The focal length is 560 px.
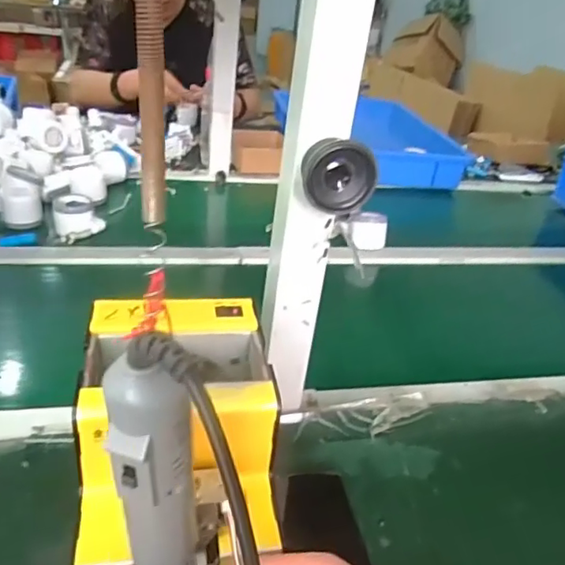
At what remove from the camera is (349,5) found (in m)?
0.371

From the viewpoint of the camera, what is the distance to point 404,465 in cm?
51.1

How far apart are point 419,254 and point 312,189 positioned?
545 mm

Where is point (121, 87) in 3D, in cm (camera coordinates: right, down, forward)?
(-42.0, -51.1, 146.7)

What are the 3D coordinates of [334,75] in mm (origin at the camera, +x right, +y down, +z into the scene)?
(37, -145, 392)

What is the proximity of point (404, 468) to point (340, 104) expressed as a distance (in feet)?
1.056

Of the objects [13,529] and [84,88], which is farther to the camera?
[84,88]

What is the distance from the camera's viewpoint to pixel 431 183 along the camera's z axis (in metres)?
1.222

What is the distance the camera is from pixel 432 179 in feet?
3.987

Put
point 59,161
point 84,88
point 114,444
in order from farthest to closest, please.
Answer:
point 84,88 > point 59,161 > point 114,444

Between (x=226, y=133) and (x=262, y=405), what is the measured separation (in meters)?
0.825

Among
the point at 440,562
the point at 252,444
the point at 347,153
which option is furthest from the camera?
the point at 440,562

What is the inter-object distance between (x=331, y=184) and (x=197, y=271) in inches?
29.67

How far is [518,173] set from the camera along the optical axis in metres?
1.373

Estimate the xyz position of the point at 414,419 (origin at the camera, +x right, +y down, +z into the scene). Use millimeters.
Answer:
(129, 134, 548)

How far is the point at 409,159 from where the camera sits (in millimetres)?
1230

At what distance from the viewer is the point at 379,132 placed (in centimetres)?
162.5

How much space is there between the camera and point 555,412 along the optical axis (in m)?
0.581

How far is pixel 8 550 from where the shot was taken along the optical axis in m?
0.393

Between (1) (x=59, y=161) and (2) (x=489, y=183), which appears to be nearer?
(1) (x=59, y=161)

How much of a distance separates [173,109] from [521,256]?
0.915m

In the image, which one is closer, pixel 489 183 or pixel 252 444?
pixel 252 444

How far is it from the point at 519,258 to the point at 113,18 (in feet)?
4.163
